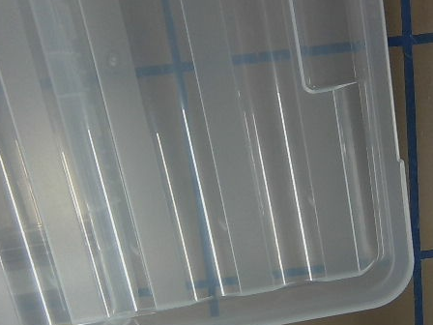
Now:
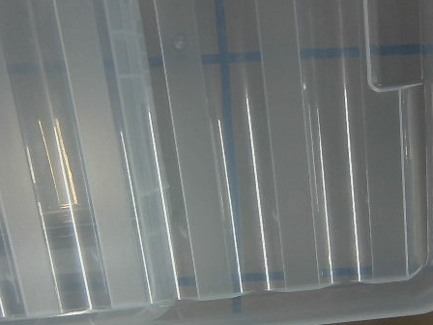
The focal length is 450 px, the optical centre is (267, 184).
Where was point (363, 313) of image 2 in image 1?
[320, 311]
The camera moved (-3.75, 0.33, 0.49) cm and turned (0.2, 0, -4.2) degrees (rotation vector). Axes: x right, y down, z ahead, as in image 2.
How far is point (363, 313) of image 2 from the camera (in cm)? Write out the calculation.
Match in image 1: (320, 311)
Lens distortion: small
With the camera's turn undone = (320, 311) rotated by (-0.2, 0, 4.2) degrees = (311, 316)
Disparity in x = 311 - 363 = -52 px
Pixels from centre = 311 - 267 = 44 px
Depth = (focal length × move right - pixels from centre × move ahead) / disparity = (450 × (-3.75) - 44 × 0.49) / (-52) = (-1687.5 - 21.56) / (-52) = -1709.06 / (-52) = 32.9 cm
